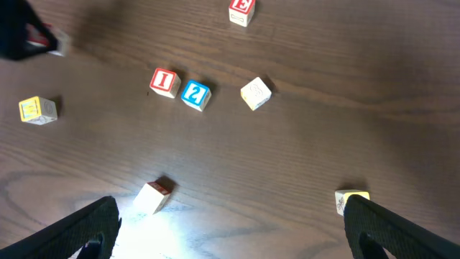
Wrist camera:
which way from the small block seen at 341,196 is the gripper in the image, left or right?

left

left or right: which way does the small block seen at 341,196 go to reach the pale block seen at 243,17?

left

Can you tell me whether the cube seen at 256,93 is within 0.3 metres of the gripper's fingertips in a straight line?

yes

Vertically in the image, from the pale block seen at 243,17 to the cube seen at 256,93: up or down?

down

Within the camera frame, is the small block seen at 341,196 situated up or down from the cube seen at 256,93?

down

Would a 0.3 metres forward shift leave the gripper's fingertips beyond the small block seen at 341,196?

yes

